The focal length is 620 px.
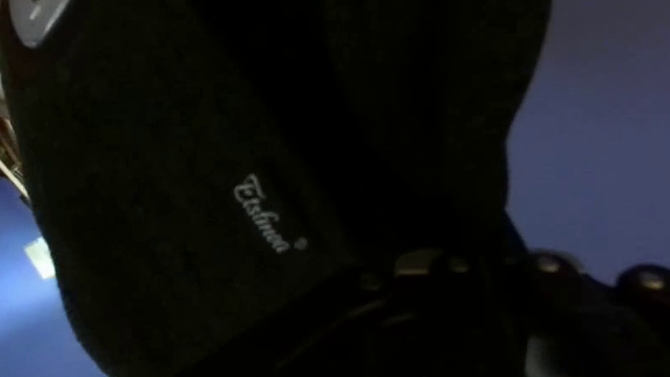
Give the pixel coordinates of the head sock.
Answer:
[171,136]

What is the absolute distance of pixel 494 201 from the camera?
147mm

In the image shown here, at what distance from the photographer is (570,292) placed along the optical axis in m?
0.114

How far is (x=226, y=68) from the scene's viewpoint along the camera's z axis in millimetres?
168

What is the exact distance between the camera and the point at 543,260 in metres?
0.126

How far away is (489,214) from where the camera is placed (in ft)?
0.478

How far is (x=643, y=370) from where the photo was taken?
8.8 centimetres
